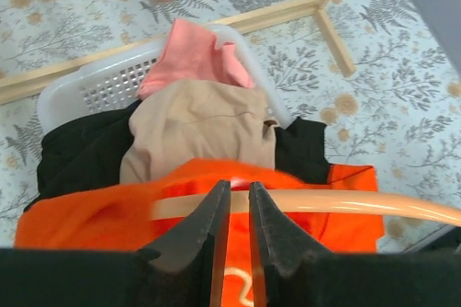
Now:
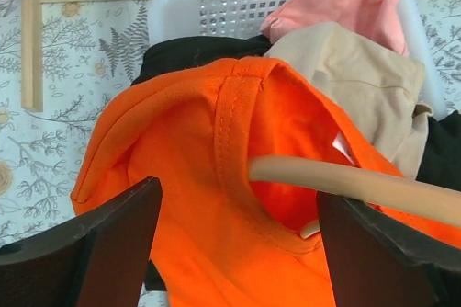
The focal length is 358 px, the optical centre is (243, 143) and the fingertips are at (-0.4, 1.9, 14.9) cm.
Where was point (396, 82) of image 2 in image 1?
[243, 109]
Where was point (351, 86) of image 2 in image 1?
[212, 121]
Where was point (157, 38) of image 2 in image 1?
[49, 127]
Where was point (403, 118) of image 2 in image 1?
[254, 134]
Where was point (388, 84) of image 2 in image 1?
[239, 112]
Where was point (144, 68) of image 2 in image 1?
[44, 153]
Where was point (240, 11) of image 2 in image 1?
[115, 86]
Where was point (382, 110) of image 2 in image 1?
[238, 133]
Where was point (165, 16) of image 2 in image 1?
[52, 108]
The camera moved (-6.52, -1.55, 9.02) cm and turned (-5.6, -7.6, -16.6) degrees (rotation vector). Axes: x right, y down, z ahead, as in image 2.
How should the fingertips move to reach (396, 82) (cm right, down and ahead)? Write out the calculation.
Match in image 1: (243, 109)
Lens distortion: small
With the camera's turn undone = (243, 109) rotated by (5.6, 7.6, 16.6) degrees = (306, 82)
Parallax in x = 306 - 396 = -90 px
Pixels from centre = 306 - 243 = 63 px
Depth = (focal length · move right - pixels from centre · move ahead) / parallax = (358 · (-6.52) - 63 · 9.02) / (-90) = (-2334.16 - 568.26) / (-90) = -2902.42 / (-90) = 32.2 cm
Right of the camera = (x - centre x) · depth / focal length = (396 - 243) · 32.2 / 358 = 13.8 cm
Down from the camera = (y - centre y) · depth / focal length = (82 - 143) · 32.2 / 358 = -5.5 cm
Offset = (right, down, depth) - fingertips = (13.8, -5.5, 32.2) - (-0.4, 1.9, 14.9) = (14.2, -7.4, 17.3) cm
Between the fingers? no
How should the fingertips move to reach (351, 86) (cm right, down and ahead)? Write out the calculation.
Match in image 1: (212, 121)
Lens distortion: small
With the camera's turn undone = (212, 121) rotated by (5.6, 7.6, 16.6) degrees = (272, 85)
Parallax in x = 272 - 351 = -79 px
Pixels from centre = 272 - 243 = 29 px
Depth = (focal length · move right - pixels from centre · move ahead) / parallax = (358 · (-6.52) - 29 · 9.02) / (-79) = (-2334.16 - 261.58) / (-79) = -2595.74 / (-79) = 32.9 cm
Right of the camera = (x - centre x) · depth / focal length = (351 - 243) · 32.9 / 358 = 9.9 cm
Down from the camera = (y - centre y) · depth / focal length = (86 - 143) · 32.9 / 358 = -5.2 cm
Offset = (right, down, depth) - fingertips = (9.9, -5.2, 32.9) - (-0.4, 1.9, 14.9) = (10.3, -7.1, 18.0) cm
Between the fingers? no
